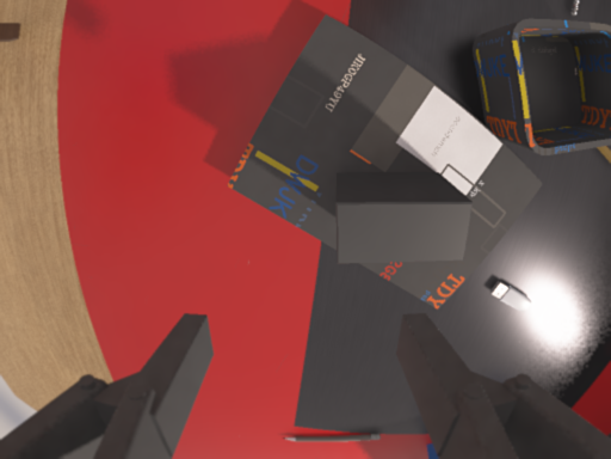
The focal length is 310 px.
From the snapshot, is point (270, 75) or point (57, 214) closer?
point (270, 75)

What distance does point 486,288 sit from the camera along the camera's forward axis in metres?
0.23

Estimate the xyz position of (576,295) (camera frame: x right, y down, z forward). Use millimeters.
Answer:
(270, 66, 221)

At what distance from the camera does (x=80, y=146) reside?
0.21 metres

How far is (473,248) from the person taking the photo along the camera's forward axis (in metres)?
0.20

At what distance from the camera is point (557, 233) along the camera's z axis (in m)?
0.20

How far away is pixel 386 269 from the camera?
0.700ft

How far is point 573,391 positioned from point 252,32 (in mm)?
560

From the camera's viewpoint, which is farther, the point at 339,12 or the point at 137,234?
the point at 137,234

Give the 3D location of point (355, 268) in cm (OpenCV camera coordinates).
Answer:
(3.7, 2.9, 23.1)

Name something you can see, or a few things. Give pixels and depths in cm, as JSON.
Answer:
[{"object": "book", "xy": [378, 130], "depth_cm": 17.5}, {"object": "USB stick", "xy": [511, 297], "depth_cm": 22.0}, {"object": "bin", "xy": [553, 84], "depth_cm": 15.2}, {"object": "pen", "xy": [334, 438], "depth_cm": 33.2}]

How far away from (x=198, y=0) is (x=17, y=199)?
204.3 centimetres

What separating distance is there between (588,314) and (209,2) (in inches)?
17.63

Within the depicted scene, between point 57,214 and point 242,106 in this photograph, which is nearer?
point 242,106

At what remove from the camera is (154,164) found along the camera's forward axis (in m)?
0.21

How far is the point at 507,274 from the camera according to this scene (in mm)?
220

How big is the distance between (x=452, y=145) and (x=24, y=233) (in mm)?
2260

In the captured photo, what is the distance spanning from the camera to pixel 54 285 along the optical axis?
5.098 ft
